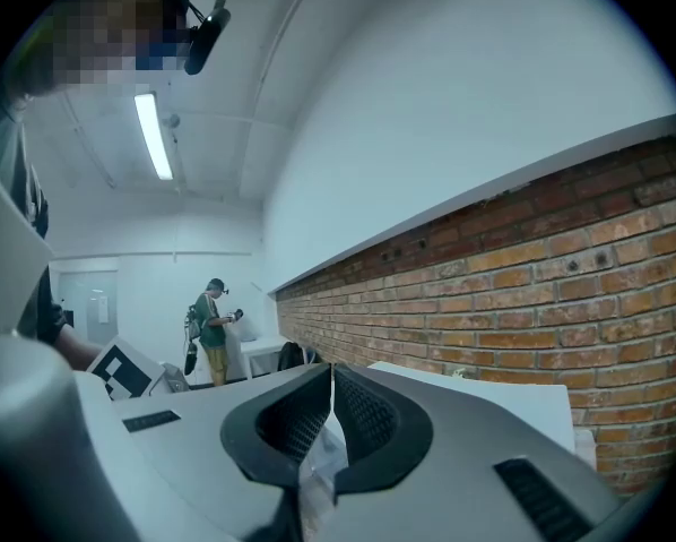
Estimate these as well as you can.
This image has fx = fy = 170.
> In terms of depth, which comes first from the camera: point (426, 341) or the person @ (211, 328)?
Point (426, 341).
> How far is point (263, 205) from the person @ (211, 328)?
210.1 cm.
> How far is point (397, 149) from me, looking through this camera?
50.1 cm.
